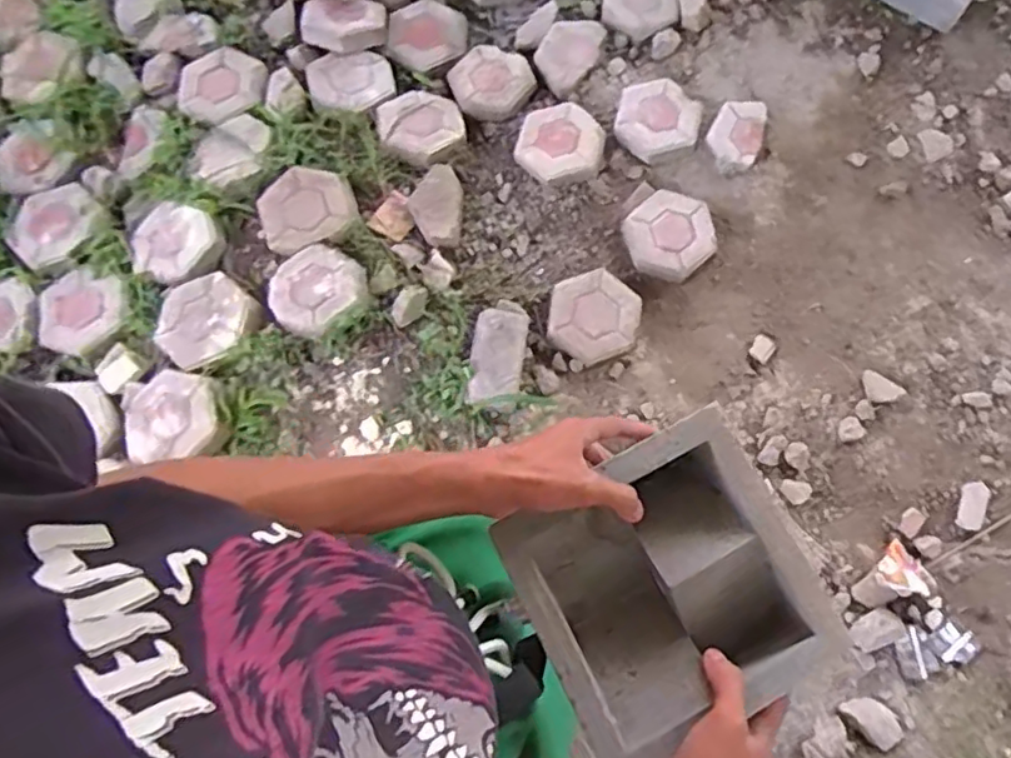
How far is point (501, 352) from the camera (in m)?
1.499
